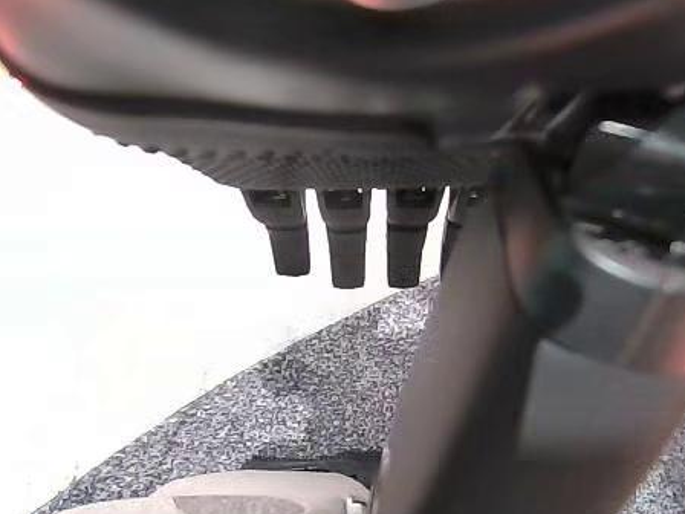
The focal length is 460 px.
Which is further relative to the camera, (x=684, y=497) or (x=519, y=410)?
(x=684, y=497)

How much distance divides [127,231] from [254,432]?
0.806 feet

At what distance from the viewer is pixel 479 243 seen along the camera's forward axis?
6.7 cm

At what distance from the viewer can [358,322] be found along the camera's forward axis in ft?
1.594

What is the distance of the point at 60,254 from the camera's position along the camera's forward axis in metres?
0.492

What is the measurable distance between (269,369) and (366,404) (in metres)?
0.106

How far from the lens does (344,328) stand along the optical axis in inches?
19.04

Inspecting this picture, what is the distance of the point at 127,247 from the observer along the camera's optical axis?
494mm

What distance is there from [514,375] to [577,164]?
28 millimetres

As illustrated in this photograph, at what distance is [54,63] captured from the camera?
0.058 metres

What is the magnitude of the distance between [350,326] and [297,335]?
57 mm

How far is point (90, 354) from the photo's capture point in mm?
469

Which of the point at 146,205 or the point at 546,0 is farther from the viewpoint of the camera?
the point at 146,205

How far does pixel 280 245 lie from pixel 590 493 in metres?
0.112

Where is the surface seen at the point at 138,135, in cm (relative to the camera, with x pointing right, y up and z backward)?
(-2.8, 1.7, -6.8)

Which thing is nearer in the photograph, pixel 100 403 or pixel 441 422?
pixel 441 422

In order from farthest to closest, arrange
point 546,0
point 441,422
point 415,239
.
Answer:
point 415,239, point 441,422, point 546,0

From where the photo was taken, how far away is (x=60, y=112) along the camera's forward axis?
0.067 m

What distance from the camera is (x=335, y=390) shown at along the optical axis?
46.8cm

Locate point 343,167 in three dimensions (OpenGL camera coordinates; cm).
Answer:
(0.0, 1.4, -7.7)

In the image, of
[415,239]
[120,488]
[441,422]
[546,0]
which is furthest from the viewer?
[120,488]

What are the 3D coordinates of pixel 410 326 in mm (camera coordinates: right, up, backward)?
(73, -75, -488)

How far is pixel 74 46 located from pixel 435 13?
0.040m
